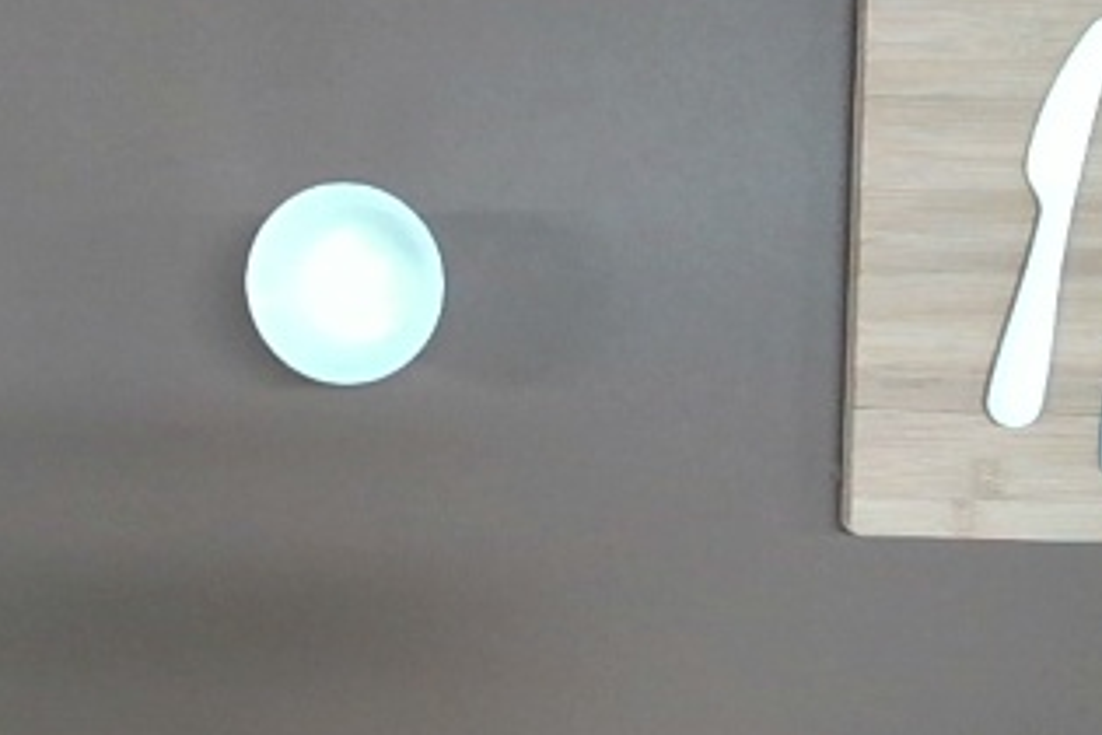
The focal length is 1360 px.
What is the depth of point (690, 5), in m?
0.583
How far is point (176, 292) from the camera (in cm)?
60.5
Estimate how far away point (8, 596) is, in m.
0.617
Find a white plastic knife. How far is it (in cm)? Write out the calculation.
Position in the image: (1068, 110)
Opposite edges: (1005, 425), (1086, 28)
Size in pixels = sqrt((1086 - 1005)**2 + (425 - 28)**2) = 405 px
True size ~ 16.9 cm
Depth = focal length * true size / size in pixels = 1360 * 16.9 / 405 = 56.8 cm
